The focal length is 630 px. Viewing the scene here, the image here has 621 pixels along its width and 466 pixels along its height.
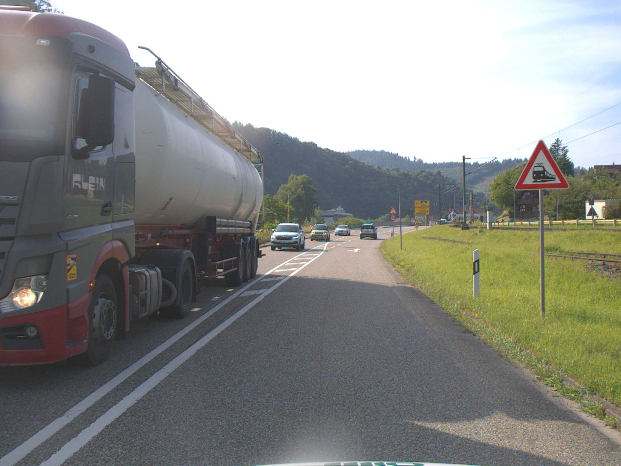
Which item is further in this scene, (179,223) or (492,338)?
(179,223)

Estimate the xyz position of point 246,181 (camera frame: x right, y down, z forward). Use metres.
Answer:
(-1.72, -1.33, 17.05)

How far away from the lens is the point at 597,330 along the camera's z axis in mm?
7807

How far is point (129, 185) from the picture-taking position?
25.0 ft

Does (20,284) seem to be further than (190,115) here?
No

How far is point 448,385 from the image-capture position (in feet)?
19.9

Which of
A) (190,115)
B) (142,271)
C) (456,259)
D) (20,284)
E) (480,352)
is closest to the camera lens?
(20,284)

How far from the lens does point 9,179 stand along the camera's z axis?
21.5 feet

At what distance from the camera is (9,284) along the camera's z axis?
658 cm

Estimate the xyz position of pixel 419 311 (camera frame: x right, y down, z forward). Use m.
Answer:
(2.01, 1.37, 11.45)

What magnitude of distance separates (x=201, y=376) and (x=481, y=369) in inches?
117

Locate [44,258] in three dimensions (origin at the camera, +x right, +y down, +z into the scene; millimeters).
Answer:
(-2701, 249, 6510)

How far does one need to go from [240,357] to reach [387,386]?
2059 mm

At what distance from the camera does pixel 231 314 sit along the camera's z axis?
10.8 m

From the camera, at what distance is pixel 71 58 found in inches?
260

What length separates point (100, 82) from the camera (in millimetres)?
6893

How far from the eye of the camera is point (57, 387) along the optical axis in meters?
5.92

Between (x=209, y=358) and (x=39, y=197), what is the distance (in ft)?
8.09

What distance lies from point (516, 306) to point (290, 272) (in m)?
11.4

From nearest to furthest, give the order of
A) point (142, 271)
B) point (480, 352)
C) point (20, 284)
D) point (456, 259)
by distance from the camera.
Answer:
point (20, 284) → point (480, 352) → point (142, 271) → point (456, 259)

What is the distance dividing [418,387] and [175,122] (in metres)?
6.09

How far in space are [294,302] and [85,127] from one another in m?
6.01

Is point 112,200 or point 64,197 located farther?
point 112,200
